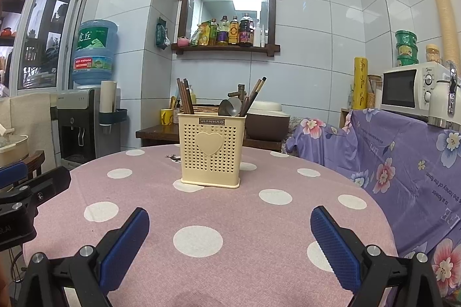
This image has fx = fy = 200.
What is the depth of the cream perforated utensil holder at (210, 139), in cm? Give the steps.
Real size ≈ 15.9 cm
Edges: (205, 185), (212, 113)
Size in the image = √((212 - 205)² + (185 - 113)²) = 72 px
Distance from the camera = focal length × real size / size in the image = 200 × 15.9 / 72 = 44.2 cm
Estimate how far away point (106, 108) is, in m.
0.893
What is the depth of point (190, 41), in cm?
126.5
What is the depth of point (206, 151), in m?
0.425
